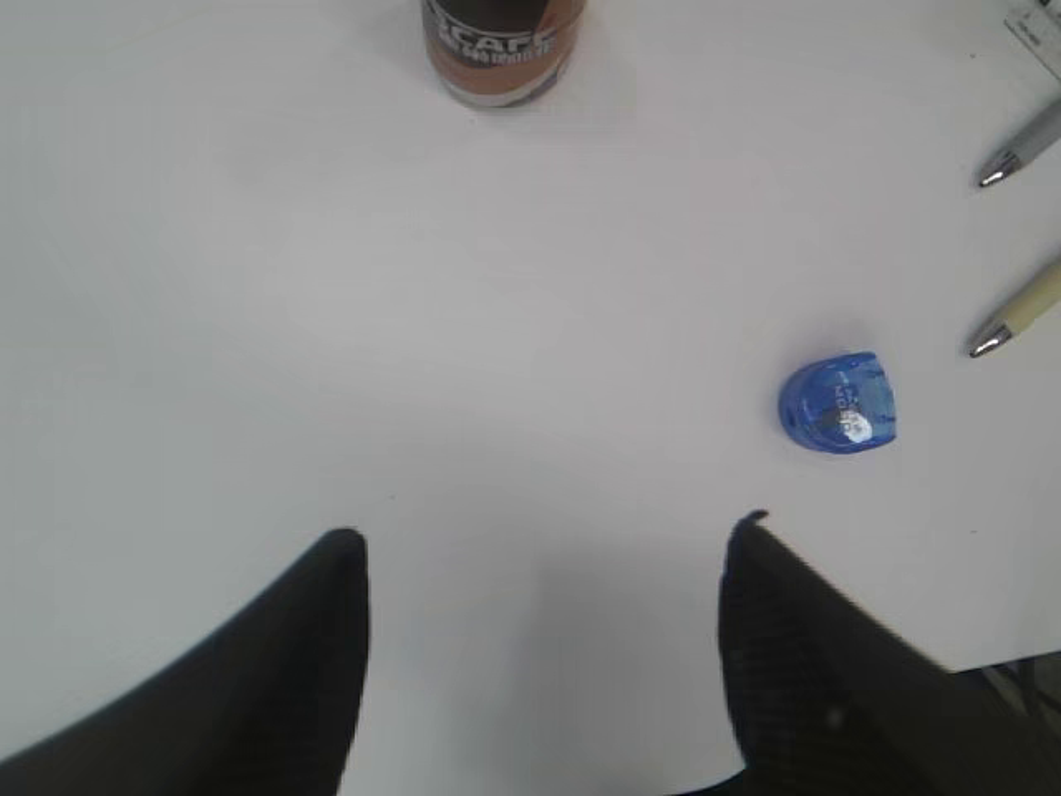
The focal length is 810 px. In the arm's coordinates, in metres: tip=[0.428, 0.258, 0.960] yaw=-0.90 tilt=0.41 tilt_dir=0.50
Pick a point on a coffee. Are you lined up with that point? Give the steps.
Coffee: at (503, 40)
Going straight down, the gripper lands at: (501, 471)
Error right in the image ≈ -0.003 m
Error up in the image ≈ 0.141 m
Image right, in the arm's axes = (cos(yaw), sin(yaw)) = (cos(-0.90), sin(-0.90)) = (0.622, -0.783)
Image up, in the arm's axes = (-sin(yaw), cos(yaw)) = (0.783, 0.622)
Move = error right × image right + error up × image up = -0.003 × (0.622, -0.783) + 0.141 × (0.783, 0.622) = (0.109, 0.090) m
New position = tip + move = (0.428, 0.258) + (0.109, 0.090) = (0.537, 0.348) m
Distance to move = √(0.109² + 0.090²) = 0.141 m
Lined up (within 0.02 m)? 0.141 ≥ 0.02, so no
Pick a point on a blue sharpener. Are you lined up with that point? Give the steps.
Blue sharpener: at (839, 408)
Going straight down, the gripper lands at: (501, 471)
Error right in the image ≈ 0.125 m
Error up in the image ≈ 0.026 m
Image right, in the arm's axes = (cos(yaw), sin(yaw)) = (cos(-0.90), sin(-0.90)) = (0.622, -0.783)
Image up, in the arm's axes = (-sin(yaw), cos(yaw)) = (0.783, 0.622)
Move = error right × image right + error up × image up = 0.125 × (0.622, -0.783) + 0.026 × (0.783, 0.622) = (0.098, -0.082) m
New position = tip + move = (0.428, 0.258) + (0.098, -0.082) = (0.526, 0.176) m
Distance to move = √(0.098² + (-0.082)²) = 0.128 m
Lined up (within 0.02 m)? 0.128 ≥ 0.02, so no
